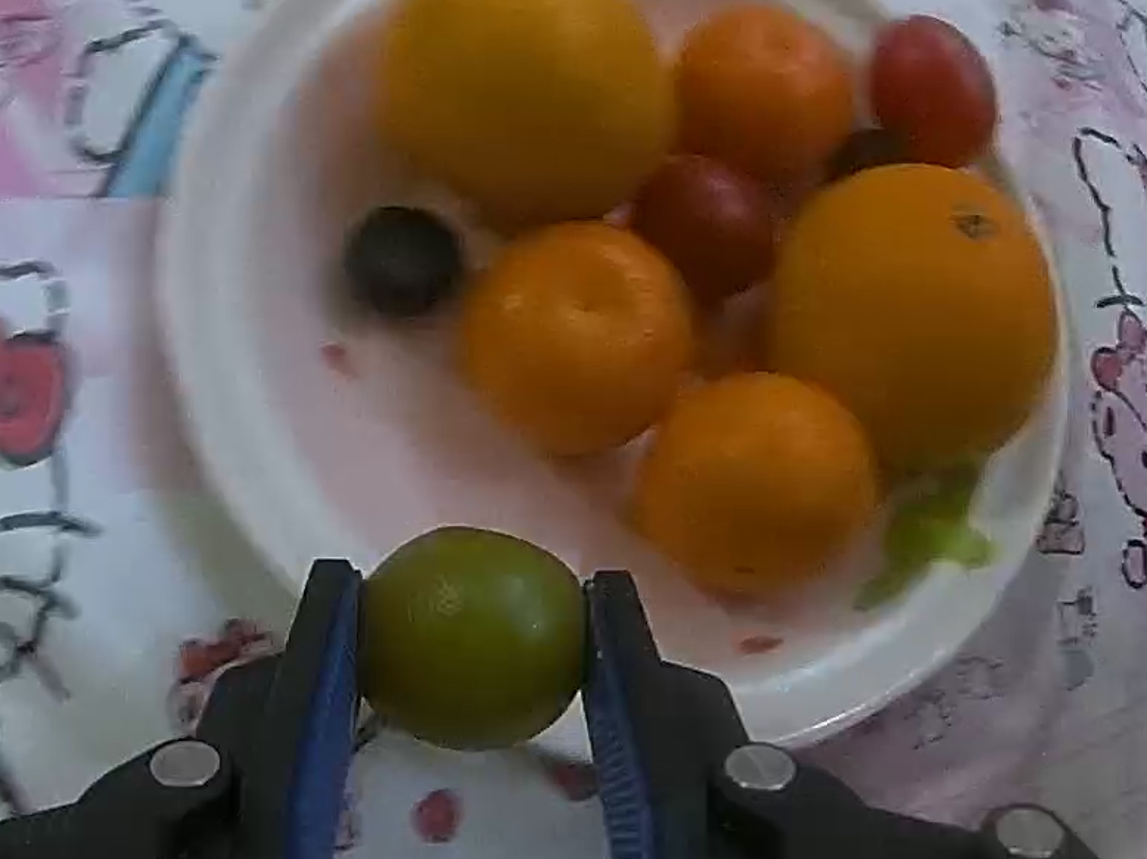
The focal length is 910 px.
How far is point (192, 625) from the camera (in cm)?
15.2
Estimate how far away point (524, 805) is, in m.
0.16
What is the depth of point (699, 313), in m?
0.19
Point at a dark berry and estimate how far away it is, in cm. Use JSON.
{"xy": [403, 261], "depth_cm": 17.6}
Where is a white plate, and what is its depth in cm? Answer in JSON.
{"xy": [241, 246], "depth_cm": 17.0}
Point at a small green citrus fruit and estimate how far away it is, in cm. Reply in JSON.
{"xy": [472, 654], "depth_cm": 10.9}
